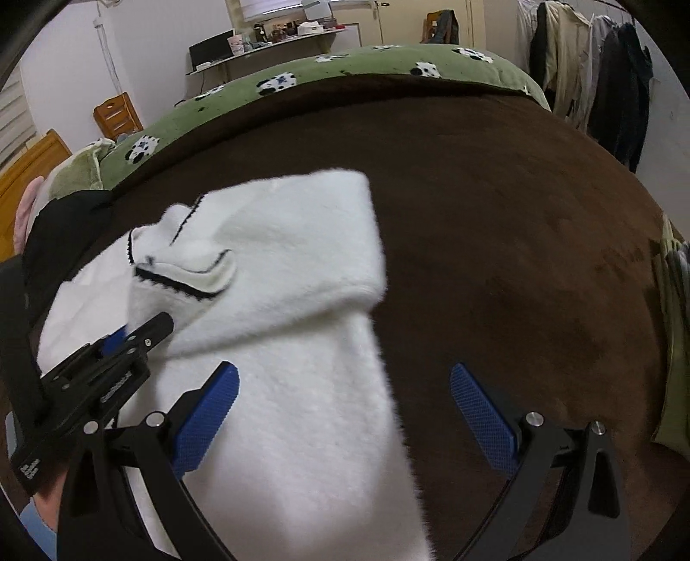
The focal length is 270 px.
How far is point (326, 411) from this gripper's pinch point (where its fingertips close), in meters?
0.043

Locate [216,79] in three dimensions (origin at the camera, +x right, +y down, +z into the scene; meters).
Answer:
(-0.901, -1.472, 1.281)

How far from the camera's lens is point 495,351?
160 mm

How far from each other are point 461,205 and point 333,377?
0.222 m

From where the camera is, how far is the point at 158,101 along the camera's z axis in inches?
51.12

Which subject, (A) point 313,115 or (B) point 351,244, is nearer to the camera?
(B) point 351,244

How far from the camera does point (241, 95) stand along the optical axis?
18.72 inches

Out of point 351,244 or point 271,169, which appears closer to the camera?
point 351,244

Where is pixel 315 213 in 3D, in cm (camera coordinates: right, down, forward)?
(-2.4, -6.3, 22.3)

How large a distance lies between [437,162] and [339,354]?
29.5 centimetres

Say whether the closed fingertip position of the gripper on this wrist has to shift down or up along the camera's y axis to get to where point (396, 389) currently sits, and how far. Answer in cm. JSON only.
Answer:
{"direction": "down", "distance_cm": 2.9}

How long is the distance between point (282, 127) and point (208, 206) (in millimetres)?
307

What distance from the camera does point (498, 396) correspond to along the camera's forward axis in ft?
0.253

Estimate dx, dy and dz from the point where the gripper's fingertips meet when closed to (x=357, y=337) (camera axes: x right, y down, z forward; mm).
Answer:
(8, -3, 41)

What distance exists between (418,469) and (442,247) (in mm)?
181

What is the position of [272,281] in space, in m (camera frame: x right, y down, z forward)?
(-0.051, -0.004, 0.187)

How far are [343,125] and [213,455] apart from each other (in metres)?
0.532

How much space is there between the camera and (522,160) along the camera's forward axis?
307mm

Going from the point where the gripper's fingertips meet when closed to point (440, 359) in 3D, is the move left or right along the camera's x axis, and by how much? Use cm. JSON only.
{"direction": "right", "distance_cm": 6.5}

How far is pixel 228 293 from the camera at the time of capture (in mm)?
185

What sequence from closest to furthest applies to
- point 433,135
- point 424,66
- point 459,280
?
point 459,280 → point 433,135 → point 424,66

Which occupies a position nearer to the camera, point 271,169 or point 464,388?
point 464,388

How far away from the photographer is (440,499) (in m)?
0.109

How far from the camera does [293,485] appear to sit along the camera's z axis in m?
0.118

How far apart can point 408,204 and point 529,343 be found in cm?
18.5

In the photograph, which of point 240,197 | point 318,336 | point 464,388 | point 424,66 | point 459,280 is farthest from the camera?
point 424,66

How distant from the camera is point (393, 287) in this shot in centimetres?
20.8
